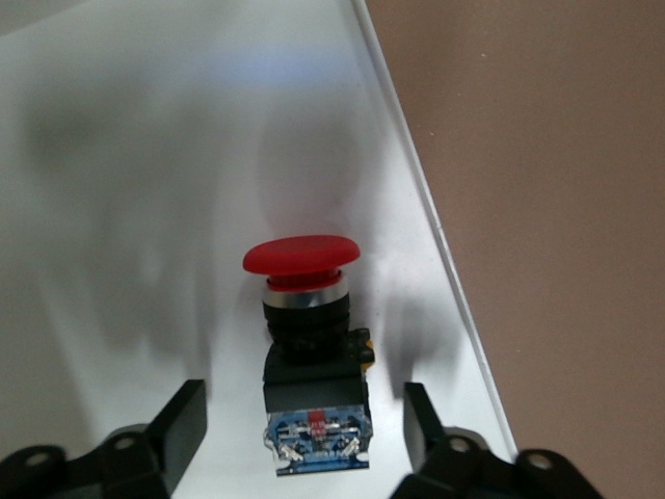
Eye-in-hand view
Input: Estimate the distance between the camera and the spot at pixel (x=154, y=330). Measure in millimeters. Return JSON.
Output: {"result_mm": 166}
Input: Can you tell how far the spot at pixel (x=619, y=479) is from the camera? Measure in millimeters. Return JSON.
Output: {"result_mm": 186}
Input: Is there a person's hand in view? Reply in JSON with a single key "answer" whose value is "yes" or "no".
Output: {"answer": "no"}
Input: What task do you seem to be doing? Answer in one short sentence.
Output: I seem to be reaching to pick up a red mushroom-head push button.
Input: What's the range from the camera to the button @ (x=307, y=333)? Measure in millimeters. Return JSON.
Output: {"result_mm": 134}
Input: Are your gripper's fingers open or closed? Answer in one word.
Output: Open
